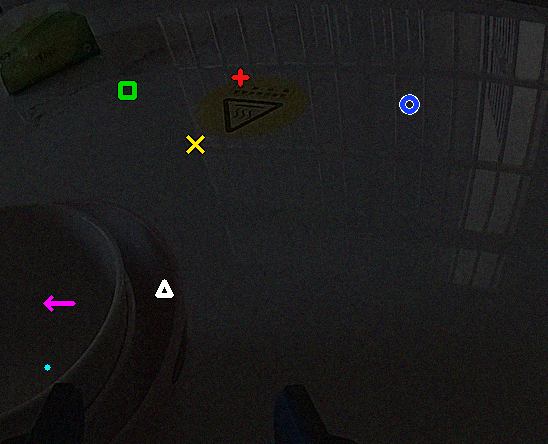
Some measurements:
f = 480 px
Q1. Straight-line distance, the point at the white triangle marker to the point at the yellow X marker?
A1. 223 millimetres

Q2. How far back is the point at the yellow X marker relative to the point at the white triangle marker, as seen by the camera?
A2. 204 millimetres

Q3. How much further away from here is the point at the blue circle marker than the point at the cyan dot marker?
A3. 208 millimetres

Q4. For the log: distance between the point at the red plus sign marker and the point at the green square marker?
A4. 118 millimetres

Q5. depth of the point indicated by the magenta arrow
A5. 187 millimetres

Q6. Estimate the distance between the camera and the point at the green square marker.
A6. 465 millimetres

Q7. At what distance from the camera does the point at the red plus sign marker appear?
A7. 444 millimetres

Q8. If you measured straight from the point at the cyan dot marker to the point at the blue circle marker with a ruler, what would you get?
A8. 326 millimetres

